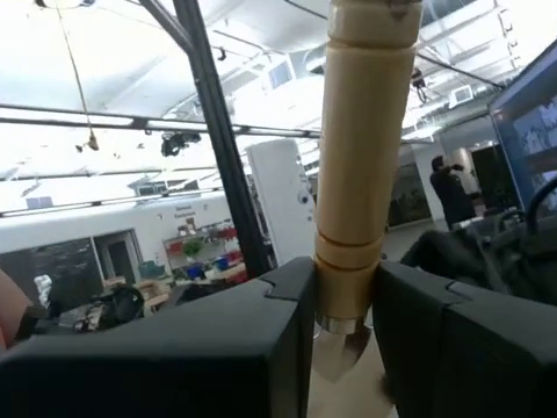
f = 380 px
The vector from the surface at (505, 314) to the surface at (526, 196) has a length of 1.3 metres.
The camera is separated from the surface at (108, 102) by 4.0 metres.
The depth at the surface at (259, 196) is 4.5 metres.
The surface at (526, 196) lies at roughly 1.1 metres from the camera.
